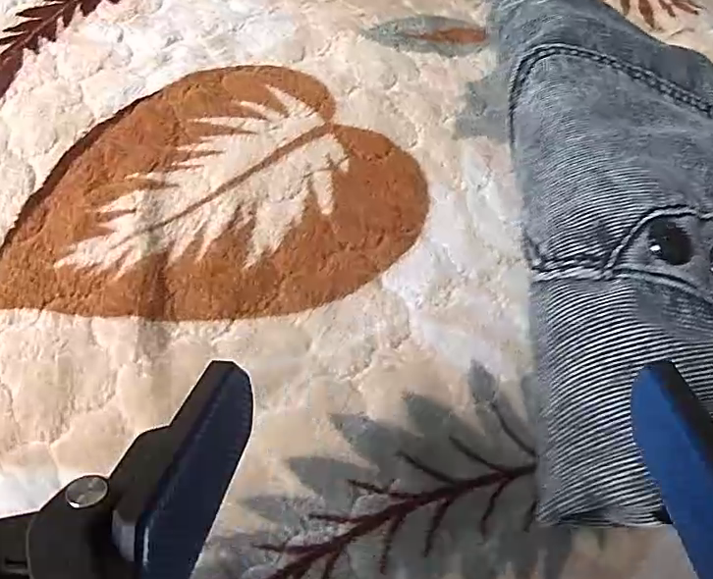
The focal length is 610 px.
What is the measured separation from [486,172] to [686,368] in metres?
0.122

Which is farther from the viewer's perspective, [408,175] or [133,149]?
[408,175]

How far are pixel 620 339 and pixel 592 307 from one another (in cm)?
1.2

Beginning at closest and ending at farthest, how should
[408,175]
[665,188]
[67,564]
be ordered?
[67,564], [665,188], [408,175]

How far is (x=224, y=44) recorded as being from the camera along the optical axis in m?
0.239

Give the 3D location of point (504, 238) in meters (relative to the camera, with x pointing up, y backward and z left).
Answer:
(0.018, -0.212, -0.053)

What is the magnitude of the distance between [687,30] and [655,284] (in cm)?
26.4

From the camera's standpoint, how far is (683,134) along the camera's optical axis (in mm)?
179

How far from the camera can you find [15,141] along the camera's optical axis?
0.616 ft

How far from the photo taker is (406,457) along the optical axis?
0.534 ft

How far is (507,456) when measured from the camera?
168 mm

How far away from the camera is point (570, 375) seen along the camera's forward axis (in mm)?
149

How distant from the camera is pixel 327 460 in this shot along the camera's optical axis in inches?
6.24

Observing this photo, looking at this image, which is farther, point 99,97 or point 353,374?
point 99,97

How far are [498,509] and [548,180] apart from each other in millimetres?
102

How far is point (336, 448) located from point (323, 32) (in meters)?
0.187

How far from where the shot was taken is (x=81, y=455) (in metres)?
0.146

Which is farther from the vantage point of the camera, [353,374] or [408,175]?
[408,175]

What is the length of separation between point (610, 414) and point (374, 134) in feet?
0.463

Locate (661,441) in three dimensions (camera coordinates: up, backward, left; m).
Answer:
(-0.029, -0.098, -0.055)

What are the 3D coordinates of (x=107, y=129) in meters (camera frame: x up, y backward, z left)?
(0.055, -0.201, 0.092)

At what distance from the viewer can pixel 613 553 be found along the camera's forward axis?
15.7 centimetres

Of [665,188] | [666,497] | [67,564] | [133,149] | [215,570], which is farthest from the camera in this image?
[133,149]
